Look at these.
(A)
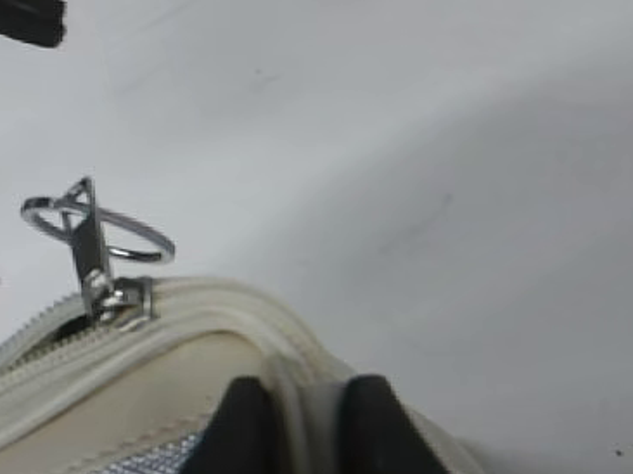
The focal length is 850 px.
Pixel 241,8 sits 0.334 m from the camera.
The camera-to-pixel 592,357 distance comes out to 0.227 m.
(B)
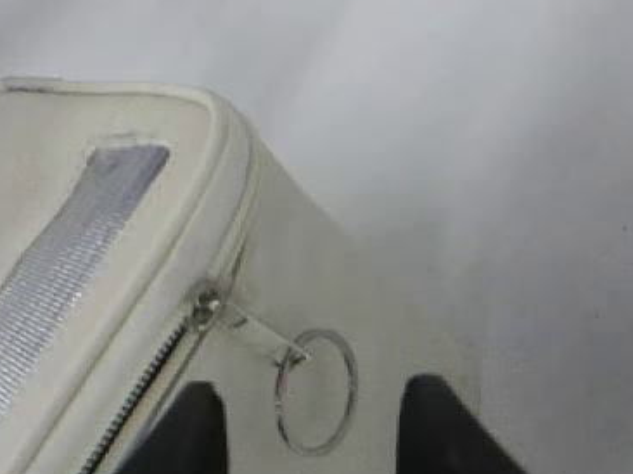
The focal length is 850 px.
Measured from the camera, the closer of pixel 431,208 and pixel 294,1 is pixel 431,208.
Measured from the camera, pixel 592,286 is 0.270 m away.
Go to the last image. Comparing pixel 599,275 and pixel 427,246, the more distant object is pixel 427,246.
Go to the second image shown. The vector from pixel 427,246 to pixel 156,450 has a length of 0.226 m.
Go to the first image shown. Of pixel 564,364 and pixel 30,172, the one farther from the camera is pixel 30,172.
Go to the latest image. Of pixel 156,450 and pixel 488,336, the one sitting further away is pixel 488,336.
